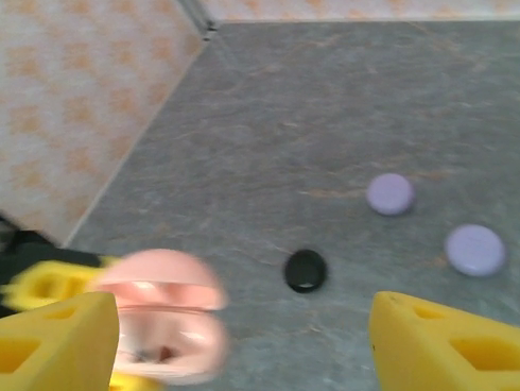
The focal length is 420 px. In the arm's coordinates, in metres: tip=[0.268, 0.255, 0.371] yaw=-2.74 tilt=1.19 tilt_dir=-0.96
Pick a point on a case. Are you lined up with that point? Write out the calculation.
Case: pixel (163, 319)
Where the gripper would land if it went straight down: below the picture
Gap right in the picture ≈ -0.052 m
Gap up in the picture ≈ 0.016 m
Picture right, in the arm's axes = (cos(yaw), sin(yaw)) = (cos(-2.74), sin(-2.74)) = (-0.920, -0.391)
Picture up, in the arm's axes = (-sin(yaw), cos(yaw)) = (0.391, -0.920)
Move = gap right × picture right + gap up × picture up = -0.052 × (-0.920, -0.391) + 0.016 × (0.391, -0.920) = (0.054, 0.006) m
Goal = tip + move = (0.268, 0.255) + (0.054, 0.006) = (0.322, 0.261) m
Length of the move = √(0.054² + 0.006²) = 0.054 m
Lined up (within 0.02 m)? 0.054 ≥ 0.02, so no
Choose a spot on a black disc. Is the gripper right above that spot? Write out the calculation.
Black disc: pixel (305, 270)
Where the gripper would land if it went straight down: below the picture
Gap right in the picture ≈ -0.097 m
Gap up in the picture ≈ 0.158 m
Picture right, in the arm's axes = (cos(yaw), sin(yaw)) = (cos(-2.74), sin(-2.74)) = (-0.920, -0.391)
Picture up, in the arm's axes = (-sin(yaw), cos(yaw)) = (0.391, -0.920)
Move = gap right × picture right + gap up × picture up = -0.097 × (-0.920, -0.391) + 0.158 × (0.391, -0.920) = (0.151, -0.107) m
Goal = tip + move = (0.268, 0.255) + (0.151, -0.107) = (0.419, 0.148) m
Length of the move = √(0.151² + (-0.107)²) = 0.185 m
Lined up (within 0.02 m)? 0.185 ≥ 0.02, so no
